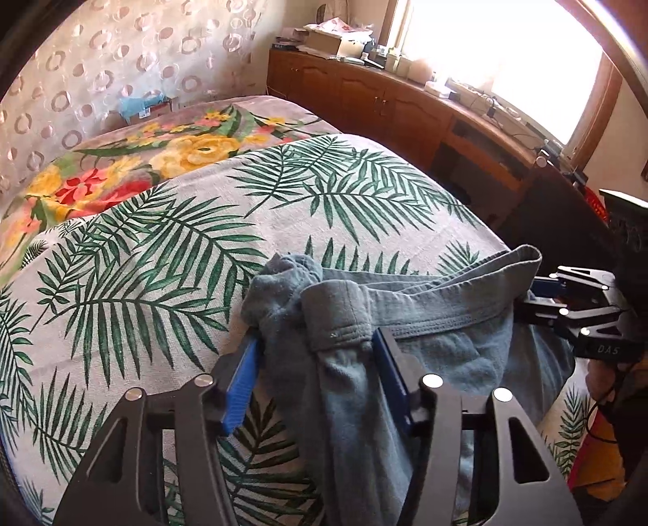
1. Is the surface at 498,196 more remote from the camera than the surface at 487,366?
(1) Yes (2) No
1
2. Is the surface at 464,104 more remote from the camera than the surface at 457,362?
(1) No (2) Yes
2
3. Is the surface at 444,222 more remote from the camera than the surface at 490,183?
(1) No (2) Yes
1
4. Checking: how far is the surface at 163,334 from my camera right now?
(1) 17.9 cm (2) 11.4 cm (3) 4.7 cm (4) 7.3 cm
2
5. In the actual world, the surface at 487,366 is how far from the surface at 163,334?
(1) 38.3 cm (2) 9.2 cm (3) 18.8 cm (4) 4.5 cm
3
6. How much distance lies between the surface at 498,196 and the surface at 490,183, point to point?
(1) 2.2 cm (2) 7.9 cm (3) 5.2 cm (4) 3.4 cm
2
